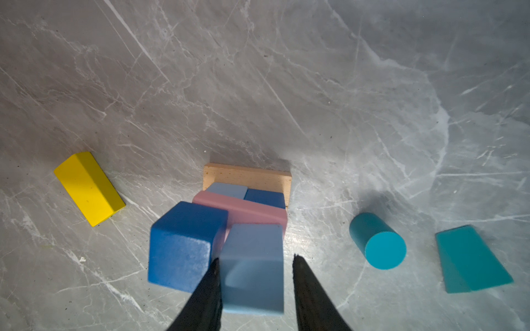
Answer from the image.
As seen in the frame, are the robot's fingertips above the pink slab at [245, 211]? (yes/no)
No.
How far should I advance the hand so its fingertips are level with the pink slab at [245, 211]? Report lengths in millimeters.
About 26 mm along the axis.
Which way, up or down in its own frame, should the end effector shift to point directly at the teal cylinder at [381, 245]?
You'd move down.
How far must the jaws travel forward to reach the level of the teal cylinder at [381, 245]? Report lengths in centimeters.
Close to 3.5 cm.
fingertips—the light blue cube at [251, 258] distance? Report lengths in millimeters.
That's about 15 mm.
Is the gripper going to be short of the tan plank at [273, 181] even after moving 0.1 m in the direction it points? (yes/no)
no
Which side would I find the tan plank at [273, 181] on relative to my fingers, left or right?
Should be right.
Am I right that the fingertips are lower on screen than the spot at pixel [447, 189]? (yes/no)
Yes.
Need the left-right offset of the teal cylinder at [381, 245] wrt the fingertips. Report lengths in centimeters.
I'd say 9.3 cm right.
